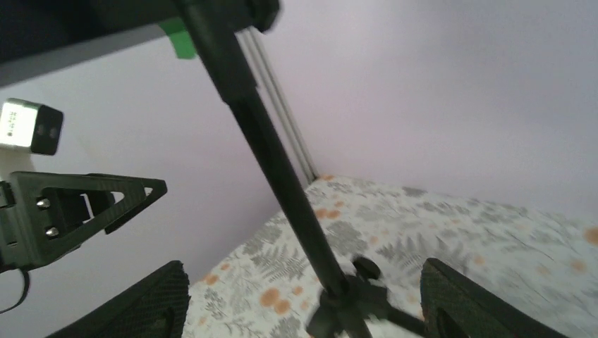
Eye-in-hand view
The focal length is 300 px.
Looking at the image, how far left or right of the fingertips is the pole seen at (282,176) in centimeters? Leave out the unit. Count left as positive.
+1.4

How far is the pole seen at (282,176) beyond where the jaws currently end, along the gripper axis in centimeters? Leave out the unit.
7.6

